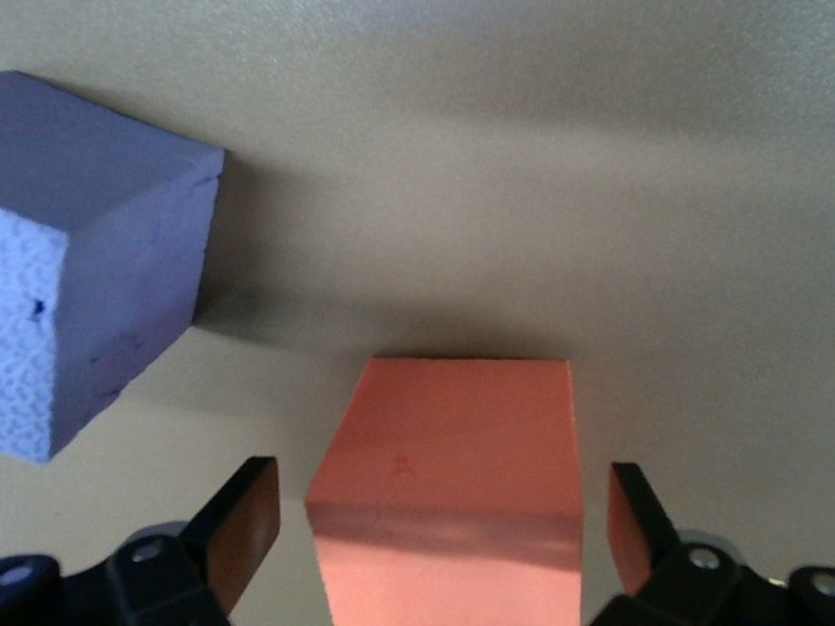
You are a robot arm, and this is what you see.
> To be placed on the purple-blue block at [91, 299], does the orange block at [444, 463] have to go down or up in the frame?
Up.
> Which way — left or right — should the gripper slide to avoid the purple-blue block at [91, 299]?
Right.
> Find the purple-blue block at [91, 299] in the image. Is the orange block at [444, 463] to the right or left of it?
Right.
